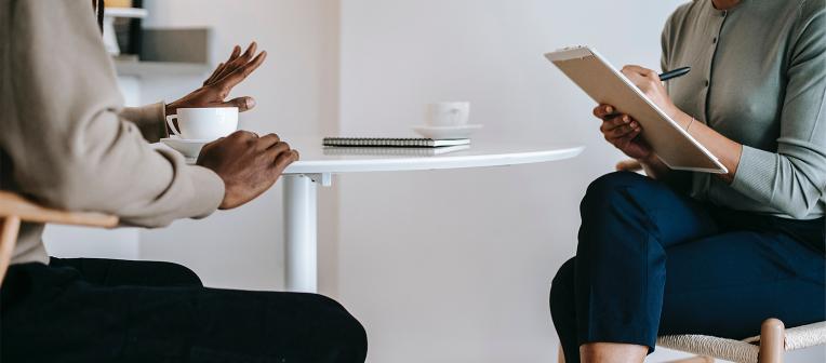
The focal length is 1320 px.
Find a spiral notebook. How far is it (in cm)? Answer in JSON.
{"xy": [392, 142], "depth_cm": 202.1}
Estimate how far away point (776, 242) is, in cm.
207.1
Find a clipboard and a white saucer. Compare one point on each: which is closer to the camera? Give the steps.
Clipboard: pixel (636, 107), depth ≈ 200.8 cm
White saucer: pixel (447, 131), depth ≈ 221.5 cm
Compare the depths: 200.8 < 221.5
Answer: clipboard
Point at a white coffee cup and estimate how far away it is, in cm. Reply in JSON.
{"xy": [203, 122], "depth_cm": 191.3}
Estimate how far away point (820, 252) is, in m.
2.089
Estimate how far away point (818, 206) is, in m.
2.100
